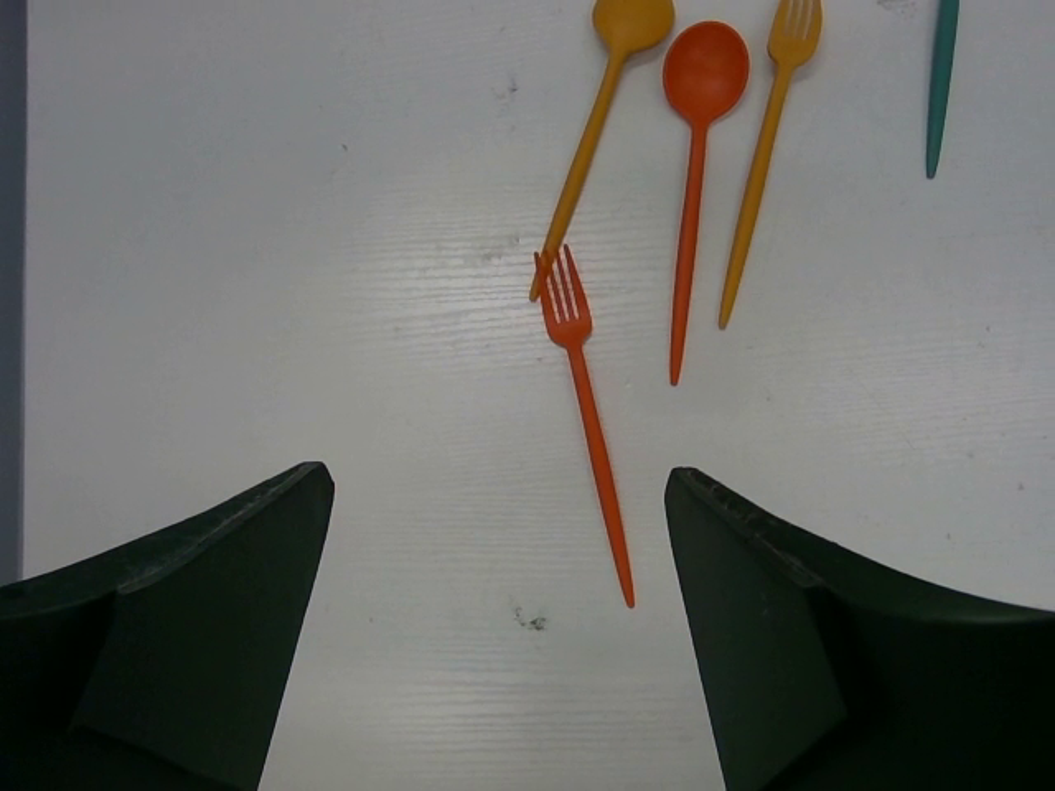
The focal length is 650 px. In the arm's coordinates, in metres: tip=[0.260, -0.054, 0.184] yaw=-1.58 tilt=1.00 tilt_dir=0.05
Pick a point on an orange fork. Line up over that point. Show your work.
Orange fork: pixel (571, 333)
Going straight down, the gripper lands at: (545, 480)
Error right in the picture ≈ 0.013 m
Error up in the picture ≈ 0.072 m
Picture right, in the arm's axes = (cos(yaw), sin(yaw)) = (cos(-1.58), sin(-1.58)) = (-0.009, -1.000)
Picture up, in the arm's axes = (-sin(yaw), cos(yaw)) = (1.000, -0.009)
Move = error right × picture right + error up × picture up = 0.013 × (-0.009, -1.000) + 0.072 × (1.000, -0.009) = (0.072, -0.014) m
Goal = tip + move = (0.260, -0.054) + (0.072, -0.014) = (0.332, -0.068) m
Length of the move = √(0.072² + (-0.014)²) = 0.073 m
Lined up already (within 0.02 m)? 0.073 ≥ 0.02, so no
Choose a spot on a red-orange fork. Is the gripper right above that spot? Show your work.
Red-orange fork: pixel (586, 412)
Going straight down, the gripper lands at: (545, 480)
Error right in the picture ≈ 0.020 m
Error up in the picture ≈ 0.033 m
Picture right, in the arm's axes = (cos(yaw), sin(yaw)) = (cos(-1.58), sin(-1.58)) = (-0.009, -1.000)
Picture up, in the arm's axes = (-sin(yaw), cos(yaw)) = (1.000, -0.009)
Move = error right × picture right + error up × picture up = 0.020 × (-0.009, -1.000) + 0.033 × (1.000, -0.009) = (0.033, -0.020) m
Goal = tip + move = (0.260, -0.054) + (0.033, -0.020) = (0.293, -0.074) m
Length of the move = √(0.033² + (-0.020)²) = 0.039 m
Lined up (within 0.02 m)? 0.039 ≥ 0.02, so no
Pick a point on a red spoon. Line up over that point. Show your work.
Red spoon: pixel (696, 165)
Going straight down, the gripper lands at: (545, 480)
Error right in the picture ≈ 0.076 m
Error up in the picture ≈ 0.155 m
Picture right, in the arm's axes = (cos(yaw), sin(yaw)) = (cos(-1.58), sin(-1.58)) = (-0.009, -1.000)
Picture up, in the arm's axes = (-sin(yaw), cos(yaw)) = (1.000, -0.009)
Move = error right × picture right + error up × picture up = 0.076 × (-0.009, -1.000) + 0.155 × (1.000, -0.009) = (0.154, -0.077) m
Goal = tip + move = (0.260, -0.054) + (0.154, -0.077) = (0.414, -0.131) m
Length of the move = √(0.154² + (-0.077)²) = 0.172 m
Lined up already (within 0.02 m)? 0.172 ≥ 0.02, so no
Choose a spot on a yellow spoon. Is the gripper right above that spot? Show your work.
Yellow spoon: pixel (599, 114)
Going straight down, the gripper lands at: (545, 480)
Error right in the picture ≈ 0.028 m
Error up in the picture ≈ 0.184 m
Picture right, in the arm's axes = (cos(yaw), sin(yaw)) = (cos(-1.58), sin(-1.58)) = (-0.009, -1.000)
Picture up, in the arm's axes = (-sin(yaw), cos(yaw)) = (1.000, -0.009)
Move = error right × picture right + error up × picture up = 0.028 × (-0.009, -1.000) + 0.184 × (1.000, -0.009) = (0.184, -0.030) m
Goal = tip + move = (0.260, -0.054) + (0.184, -0.030) = (0.444, -0.084) m
Length of the move = √(0.184² + (-0.030)²) = 0.186 m
Lined up (within 0.02 m)? 0.186 ≥ 0.02, so no
